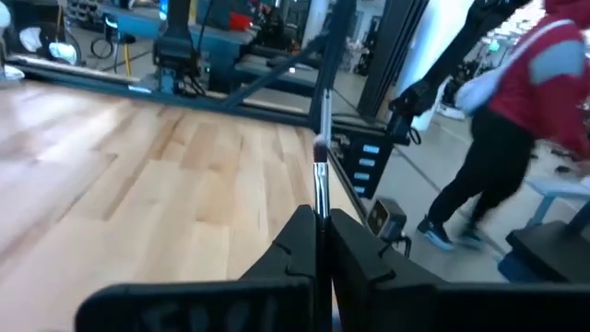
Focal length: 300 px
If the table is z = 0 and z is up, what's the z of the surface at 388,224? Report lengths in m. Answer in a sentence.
The surface at 388,224 is 0.037 metres above the table.
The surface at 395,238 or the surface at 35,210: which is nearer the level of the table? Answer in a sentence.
Of the surface at 395,238 and the surface at 35,210, the surface at 35,210 is lower.
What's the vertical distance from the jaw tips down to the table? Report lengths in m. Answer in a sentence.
To bring its tips level with the table, the hand must descend 0.175 metres.
